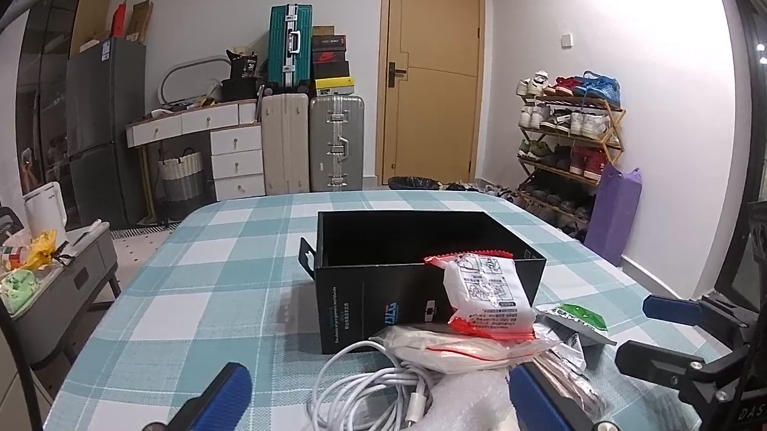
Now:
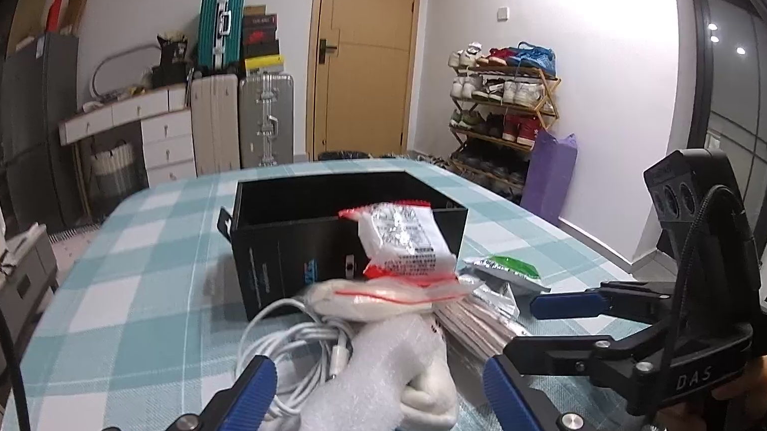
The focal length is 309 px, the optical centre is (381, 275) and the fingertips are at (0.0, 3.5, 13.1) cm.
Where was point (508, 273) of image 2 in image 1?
[578, 324]
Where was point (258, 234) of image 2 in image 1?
[342, 274]
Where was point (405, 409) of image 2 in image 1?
out of view
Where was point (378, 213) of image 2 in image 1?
[464, 264]
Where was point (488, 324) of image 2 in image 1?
[559, 379]
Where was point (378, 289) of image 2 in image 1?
[465, 345]
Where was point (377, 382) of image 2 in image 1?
out of view
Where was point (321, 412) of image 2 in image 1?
out of view
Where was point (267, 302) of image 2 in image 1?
[346, 340]
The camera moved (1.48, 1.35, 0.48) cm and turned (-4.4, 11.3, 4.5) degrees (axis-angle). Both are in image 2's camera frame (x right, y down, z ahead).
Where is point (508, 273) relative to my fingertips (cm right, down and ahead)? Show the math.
In image 1: (578, 324)
Lens distortion: too large to triangulate
Estimated depth ≈ 25.2 cm
Right of the camera ≈ 11.0 cm
Down from the camera ≈ -0.1 cm
From the fingertips = (right, down, depth) - fingertips = (11.0, -0.1, 25.2) - (0.0, 3.5, 13.1) = (11.0, -3.6, 12.1) cm
Would the fingertips close on that exact spot? no
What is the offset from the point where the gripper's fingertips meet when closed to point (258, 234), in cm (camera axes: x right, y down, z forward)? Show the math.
In image 1: (342, 274)
Lens distortion: too large to triangulate
Estimated depth ≈ 17.9 cm
Right of the camera ≈ -7.6 cm
Down from the camera ≈ -2.5 cm
From the fingertips = (right, down, depth) - fingertips = (-7.6, -2.5, 17.9) - (0.0, 3.5, 13.1) = (-7.6, -6.0, 4.8) cm
Would the fingertips close on that exact spot? no
